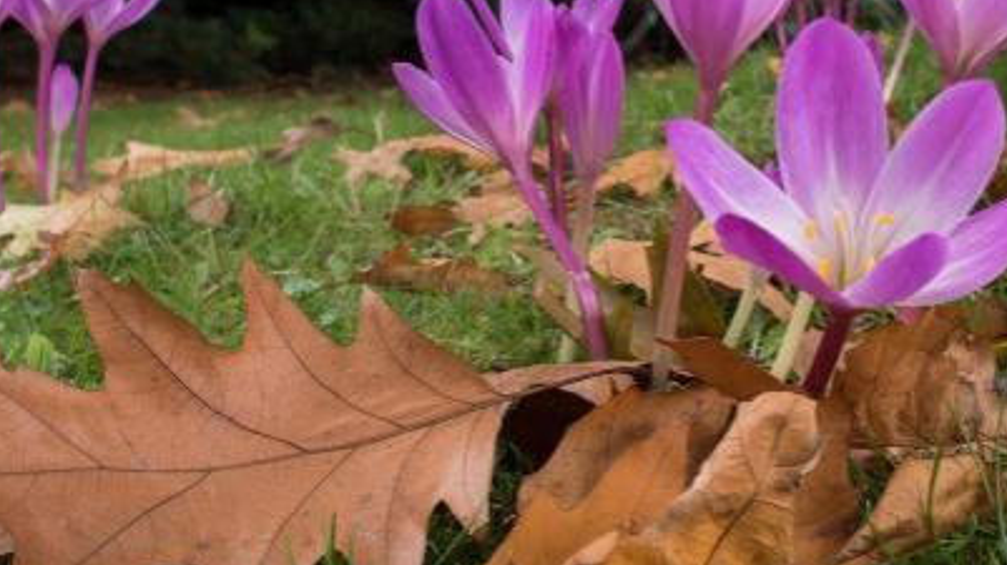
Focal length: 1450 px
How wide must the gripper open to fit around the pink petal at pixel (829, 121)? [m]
0.023
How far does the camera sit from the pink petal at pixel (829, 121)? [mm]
306
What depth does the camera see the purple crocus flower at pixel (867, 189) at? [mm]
307
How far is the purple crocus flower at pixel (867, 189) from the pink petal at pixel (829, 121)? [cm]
1.7
